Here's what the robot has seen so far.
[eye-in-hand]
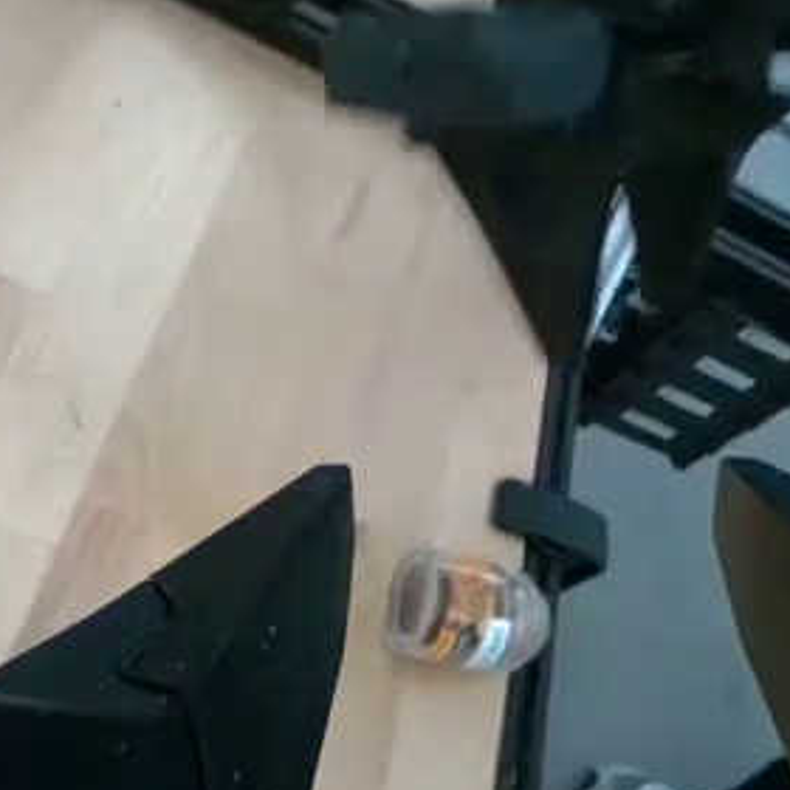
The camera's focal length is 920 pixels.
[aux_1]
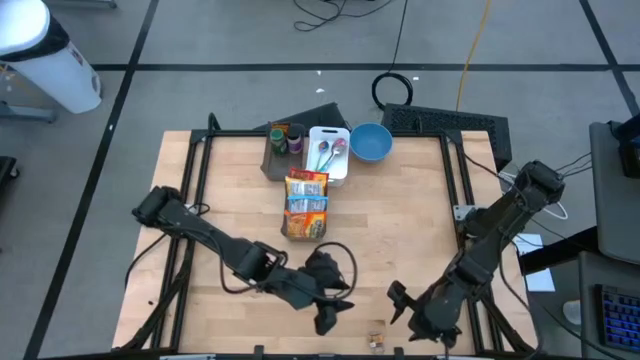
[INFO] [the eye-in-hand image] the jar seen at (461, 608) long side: 3 in
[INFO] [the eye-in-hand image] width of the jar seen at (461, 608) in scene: 2 in
